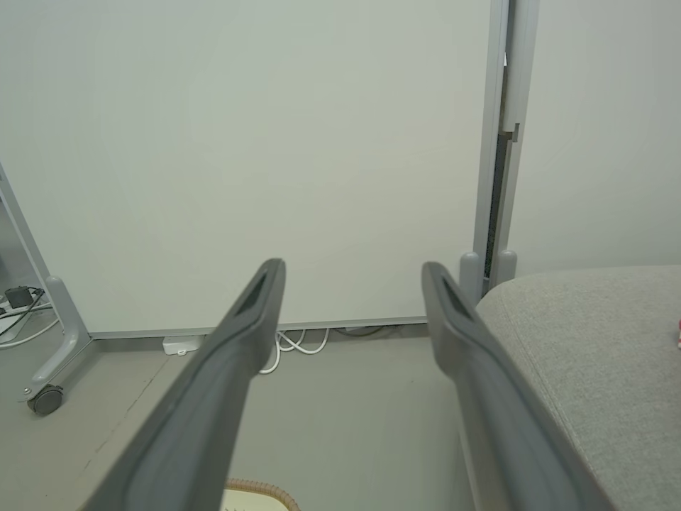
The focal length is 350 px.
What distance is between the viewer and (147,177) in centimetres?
70.5

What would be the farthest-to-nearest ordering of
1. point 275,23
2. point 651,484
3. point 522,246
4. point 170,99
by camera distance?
1. point 522,246
2. point 170,99
3. point 275,23
4. point 651,484

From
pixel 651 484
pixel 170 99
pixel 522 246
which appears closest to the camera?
pixel 651 484

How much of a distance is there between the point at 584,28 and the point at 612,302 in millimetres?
481

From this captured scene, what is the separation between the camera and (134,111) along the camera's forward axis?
0.647 m

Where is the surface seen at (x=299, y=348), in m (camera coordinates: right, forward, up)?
(-0.104, 0.876, -0.232)

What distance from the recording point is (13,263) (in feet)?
5.347

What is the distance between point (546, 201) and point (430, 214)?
0.775ft

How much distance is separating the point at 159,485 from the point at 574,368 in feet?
1.123

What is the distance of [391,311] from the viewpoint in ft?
2.678

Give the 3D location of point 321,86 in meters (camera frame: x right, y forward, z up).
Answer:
(-0.033, 0.610, 0.298)

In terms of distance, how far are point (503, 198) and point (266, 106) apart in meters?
0.492

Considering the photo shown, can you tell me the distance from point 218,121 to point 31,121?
0.370 meters

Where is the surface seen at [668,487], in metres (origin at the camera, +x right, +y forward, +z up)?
(0.204, 0.194, -0.144)

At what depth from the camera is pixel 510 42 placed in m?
0.565

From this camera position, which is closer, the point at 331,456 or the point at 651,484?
the point at 651,484

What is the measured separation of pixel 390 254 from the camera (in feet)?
2.457

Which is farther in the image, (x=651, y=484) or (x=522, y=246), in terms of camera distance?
(x=522, y=246)

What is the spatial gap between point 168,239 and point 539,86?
31.09 inches

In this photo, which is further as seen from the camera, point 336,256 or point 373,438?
point 336,256

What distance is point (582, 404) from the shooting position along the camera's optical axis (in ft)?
0.866

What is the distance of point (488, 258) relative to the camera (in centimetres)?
76.4

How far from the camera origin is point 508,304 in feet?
1.345
